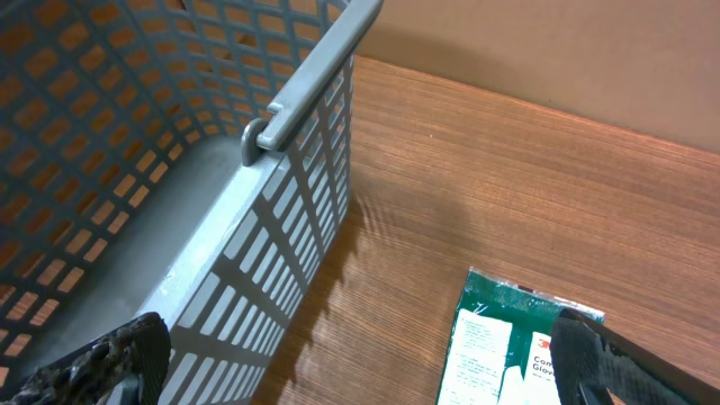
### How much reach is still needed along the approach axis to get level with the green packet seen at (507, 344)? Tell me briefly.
Estimated 7 inches.

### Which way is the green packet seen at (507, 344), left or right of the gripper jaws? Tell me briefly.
Hmm, right.

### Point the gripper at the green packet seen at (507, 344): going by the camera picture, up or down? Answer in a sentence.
That's a move down.

